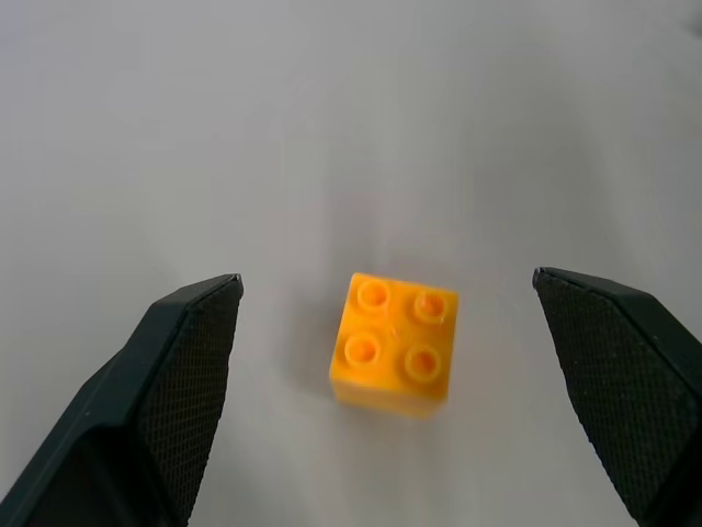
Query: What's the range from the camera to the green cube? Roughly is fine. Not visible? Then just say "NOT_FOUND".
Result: NOT_FOUND
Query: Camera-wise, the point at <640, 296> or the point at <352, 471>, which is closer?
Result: The point at <640, 296>
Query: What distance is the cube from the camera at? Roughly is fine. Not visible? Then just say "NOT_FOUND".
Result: 12 centimetres
